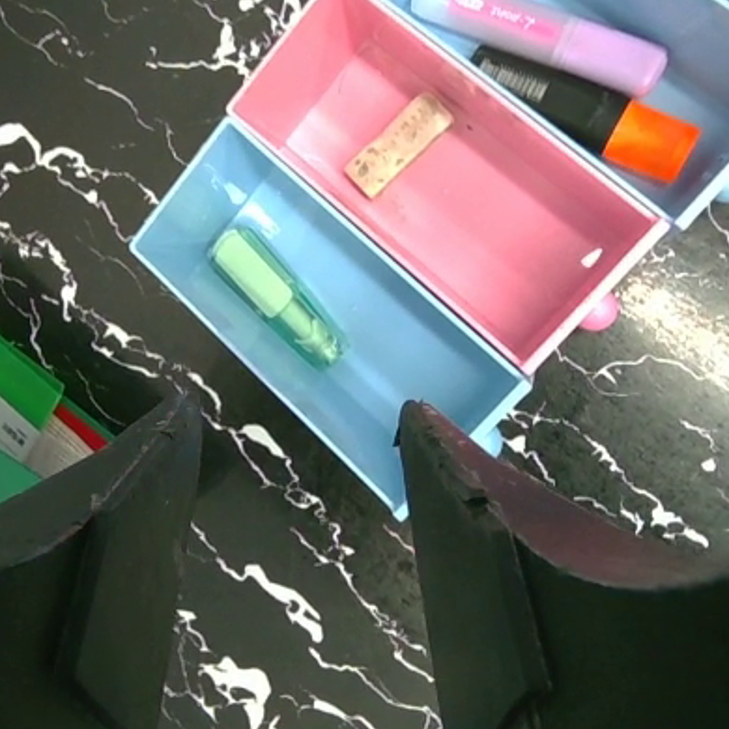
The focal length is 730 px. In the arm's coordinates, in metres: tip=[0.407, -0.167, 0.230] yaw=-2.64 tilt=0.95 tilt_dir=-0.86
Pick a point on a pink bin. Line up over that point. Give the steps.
Pink bin: pixel (503, 221)
Spot straight below the gripper: (426, 385)
Error right in the image ~ 0.037 m
Error up in the image ~ 0.078 m
Image right, in the arm's axes = (cos(yaw), sin(yaw)) = (cos(-2.64), sin(-2.64)) = (-0.877, -0.481)
Image up, in the arm's axes = (-sin(yaw), cos(yaw)) = (0.481, -0.877)
Move = error right * image right + error up * image up = 0.037 * (-0.877, -0.481) + 0.078 * (0.481, -0.877) = (0.005, -0.086) m
New position = tip + move = (0.407, -0.167) + (0.005, -0.086) = (0.412, -0.253) m
Length of the move = sqrt(0.005**2 + (-0.086)**2) = 0.086 m
Lined up before moving (within 0.02 m)? 0.086 >= 0.02, so no
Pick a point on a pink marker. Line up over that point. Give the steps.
Pink marker: pixel (608, 57)
Spot straight below the gripper: (426, 385)
Error right in the image ~ 0.082 m
Error up in the image ~ 0.145 m
Image right, in the arm's axes = (cos(yaw), sin(yaw)) = (cos(-2.64), sin(-2.64)) = (-0.877, -0.481)
Image up, in the arm's axes = (-sin(yaw), cos(yaw)) = (0.481, -0.877)
Move = error right * image right + error up * image up = 0.082 * (-0.877, -0.481) + 0.145 * (0.481, -0.877) = (-0.002, -0.167) m
New position = tip + move = (0.407, -0.167) + (-0.002, -0.167) = (0.405, -0.334) m
Length of the move = sqrt((-0.002)**2 + (-0.167)**2) = 0.167 m
Lined up before moving (within 0.02 m)? 0.167 >= 0.02, so no
